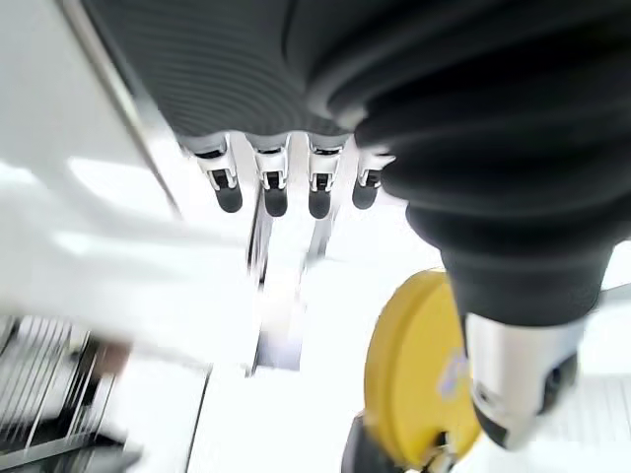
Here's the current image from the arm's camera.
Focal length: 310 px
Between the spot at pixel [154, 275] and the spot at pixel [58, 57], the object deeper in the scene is the spot at pixel [154, 275].
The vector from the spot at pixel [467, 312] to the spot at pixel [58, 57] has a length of 0.138m.
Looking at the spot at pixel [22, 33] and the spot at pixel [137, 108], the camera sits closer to the spot at pixel [22, 33].
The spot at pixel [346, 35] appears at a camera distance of 0.051m.
